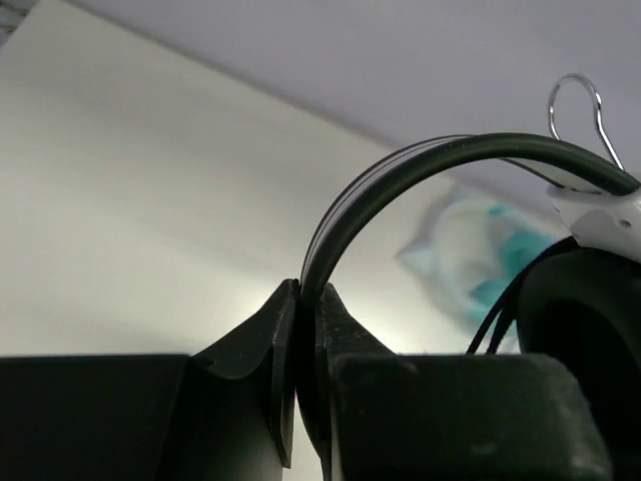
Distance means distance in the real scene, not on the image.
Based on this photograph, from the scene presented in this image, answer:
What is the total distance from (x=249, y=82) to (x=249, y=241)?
222mm

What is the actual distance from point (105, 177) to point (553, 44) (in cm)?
47.8

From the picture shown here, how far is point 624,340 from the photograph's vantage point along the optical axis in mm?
136

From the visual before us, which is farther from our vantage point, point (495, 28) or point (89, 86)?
point (89, 86)

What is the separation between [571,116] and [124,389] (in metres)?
0.545

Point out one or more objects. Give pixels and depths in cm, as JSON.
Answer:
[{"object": "black headband", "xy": [421, 161], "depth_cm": 11.6}]

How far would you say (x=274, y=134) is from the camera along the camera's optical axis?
0.504m

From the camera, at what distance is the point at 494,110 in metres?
0.471

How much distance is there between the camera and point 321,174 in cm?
50.9

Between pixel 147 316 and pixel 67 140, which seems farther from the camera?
pixel 67 140

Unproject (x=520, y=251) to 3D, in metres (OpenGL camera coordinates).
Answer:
(0.266, -0.007, -0.527)

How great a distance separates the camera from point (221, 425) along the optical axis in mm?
52

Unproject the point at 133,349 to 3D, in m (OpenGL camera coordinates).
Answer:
(-0.183, -0.099, -0.375)

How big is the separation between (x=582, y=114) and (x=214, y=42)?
443mm

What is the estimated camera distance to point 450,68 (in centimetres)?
43.2

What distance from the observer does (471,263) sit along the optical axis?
54.5cm

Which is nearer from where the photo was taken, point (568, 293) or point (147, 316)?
point (568, 293)

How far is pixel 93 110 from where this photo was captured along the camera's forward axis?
17.07 inches
